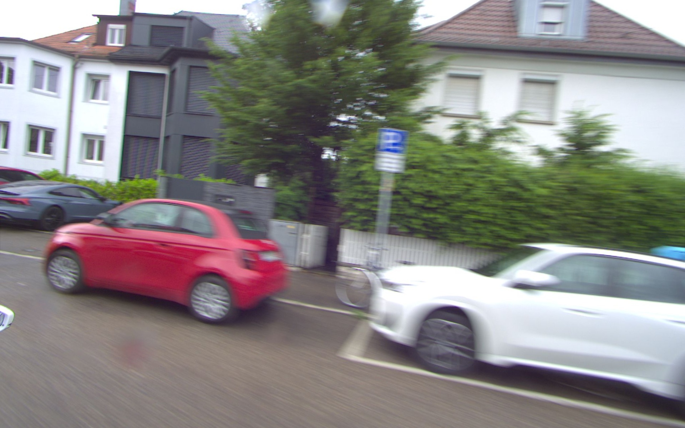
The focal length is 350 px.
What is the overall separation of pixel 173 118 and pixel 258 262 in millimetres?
14132

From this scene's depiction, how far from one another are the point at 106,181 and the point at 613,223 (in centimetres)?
1757

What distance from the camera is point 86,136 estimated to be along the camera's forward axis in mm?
18747

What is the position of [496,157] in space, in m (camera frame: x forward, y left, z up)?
(8.31, -3.59, 1.50)

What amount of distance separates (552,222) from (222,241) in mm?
6712

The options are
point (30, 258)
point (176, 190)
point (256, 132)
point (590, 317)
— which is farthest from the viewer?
point (256, 132)

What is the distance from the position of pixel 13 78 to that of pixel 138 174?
23.2 feet

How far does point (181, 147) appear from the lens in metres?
16.2

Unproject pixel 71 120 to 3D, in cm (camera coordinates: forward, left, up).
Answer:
(1813, 1403, 510)

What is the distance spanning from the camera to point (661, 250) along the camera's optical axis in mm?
7175

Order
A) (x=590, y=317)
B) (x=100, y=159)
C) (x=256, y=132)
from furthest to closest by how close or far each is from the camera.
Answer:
(x=100, y=159) > (x=256, y=132) > (x=590, y=317)

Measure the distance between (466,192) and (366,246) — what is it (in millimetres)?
2613

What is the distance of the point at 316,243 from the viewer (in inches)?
370

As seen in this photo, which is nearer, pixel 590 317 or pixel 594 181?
pixel 590 317

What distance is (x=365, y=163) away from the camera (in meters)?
8.23

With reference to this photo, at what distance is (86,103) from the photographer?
18452 mm

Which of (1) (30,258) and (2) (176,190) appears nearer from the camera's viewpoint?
(1) (30,258)

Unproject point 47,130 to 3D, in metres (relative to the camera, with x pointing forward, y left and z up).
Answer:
(18.14, 15.27, 4.62)

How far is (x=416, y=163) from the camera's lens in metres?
7.99

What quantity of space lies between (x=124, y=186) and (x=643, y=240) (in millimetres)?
17096

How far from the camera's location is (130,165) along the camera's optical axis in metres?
18.2

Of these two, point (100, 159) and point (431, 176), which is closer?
point (431, 176)

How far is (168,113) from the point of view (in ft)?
57.0
